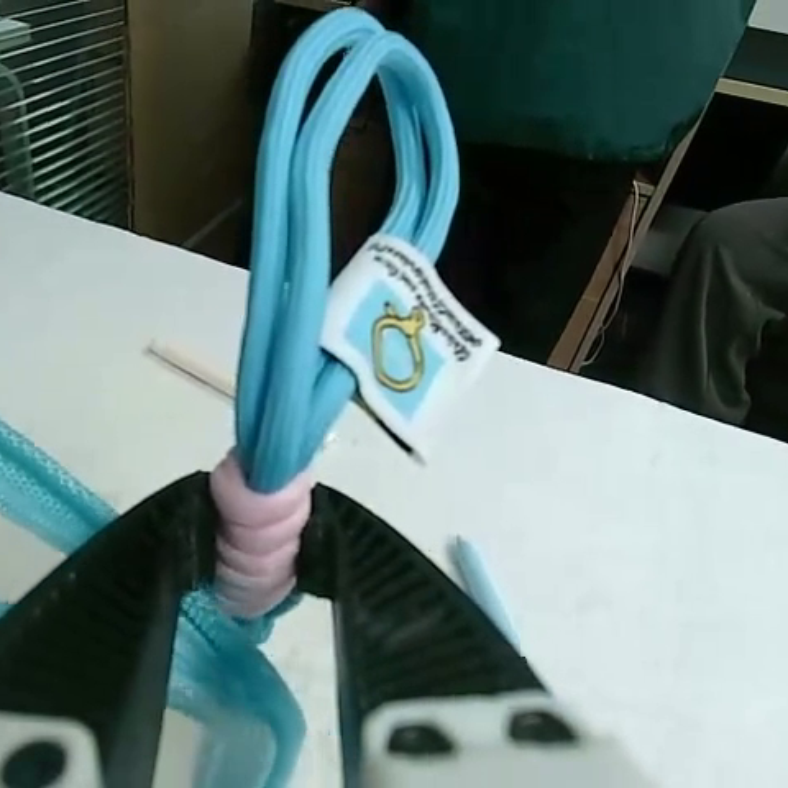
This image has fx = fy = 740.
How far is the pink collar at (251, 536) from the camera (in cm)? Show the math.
True span ≈ 1.5 cm
Endpoints: (217, 530), (299, 546)
Span in pixels = √((299 − 217)² + (546 − 530)²) = 84 px
Distance = focal length × true span / span in pixels = 740 × 1.5 / 84 = 13.2 cm
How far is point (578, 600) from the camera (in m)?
0.333
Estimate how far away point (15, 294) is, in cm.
43.4
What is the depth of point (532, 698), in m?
0.084
